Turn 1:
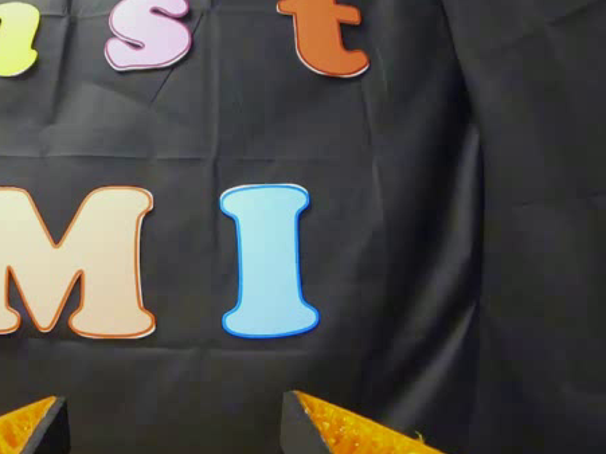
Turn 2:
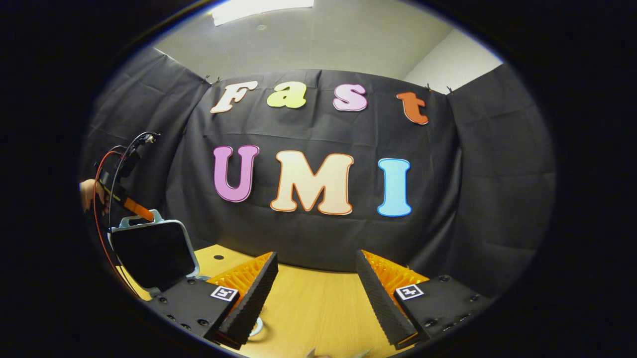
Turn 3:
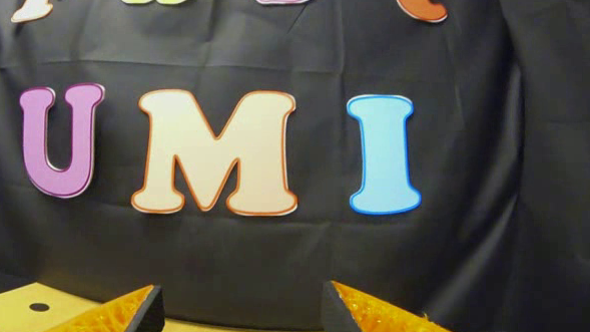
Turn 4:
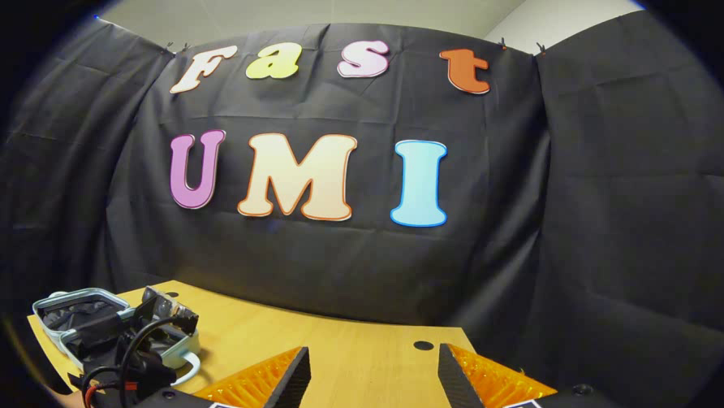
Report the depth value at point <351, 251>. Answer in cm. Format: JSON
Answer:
{"answer_cm": 80.4}
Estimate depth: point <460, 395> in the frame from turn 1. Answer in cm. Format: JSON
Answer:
{"answer_cm": 86.8}
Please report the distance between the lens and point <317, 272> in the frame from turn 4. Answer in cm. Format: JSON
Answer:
{"answer_cm": 80.3}
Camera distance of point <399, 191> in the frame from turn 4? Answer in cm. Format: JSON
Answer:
{"answer_cm": 82.6}
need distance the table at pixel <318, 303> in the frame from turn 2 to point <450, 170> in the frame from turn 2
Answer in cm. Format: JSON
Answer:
{"answer_cm": 99.6}
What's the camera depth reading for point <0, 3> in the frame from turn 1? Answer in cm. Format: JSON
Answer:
{"answer_cm": 74.9}
